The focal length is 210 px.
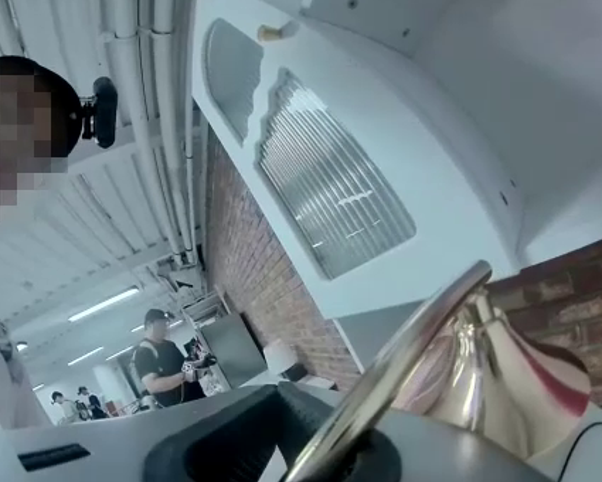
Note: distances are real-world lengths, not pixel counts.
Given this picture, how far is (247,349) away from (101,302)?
226.9cm

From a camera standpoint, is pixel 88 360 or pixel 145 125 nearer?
pixel 145 125

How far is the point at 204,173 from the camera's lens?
174.9cm

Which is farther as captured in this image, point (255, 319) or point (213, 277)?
point (213, 277)

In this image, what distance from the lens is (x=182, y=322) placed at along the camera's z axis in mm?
3074

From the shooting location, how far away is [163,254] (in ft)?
8.98

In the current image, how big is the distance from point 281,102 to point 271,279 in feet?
3.96

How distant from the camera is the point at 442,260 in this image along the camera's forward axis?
169 mm

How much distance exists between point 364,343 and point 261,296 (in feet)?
4.61

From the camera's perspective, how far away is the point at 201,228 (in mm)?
2614

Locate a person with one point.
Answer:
(163, 357)

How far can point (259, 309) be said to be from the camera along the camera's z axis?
6.074 feet

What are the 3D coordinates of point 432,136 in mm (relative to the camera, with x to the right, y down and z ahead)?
(98, -80, 145)

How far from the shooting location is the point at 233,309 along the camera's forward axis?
9.192ft

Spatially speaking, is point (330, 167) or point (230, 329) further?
point (230, 329)

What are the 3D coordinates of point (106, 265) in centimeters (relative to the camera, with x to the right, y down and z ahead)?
(-269.2, 24.8, 228.4)

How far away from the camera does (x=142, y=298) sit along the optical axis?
115.24 inches

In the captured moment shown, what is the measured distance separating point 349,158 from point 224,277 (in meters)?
2.63
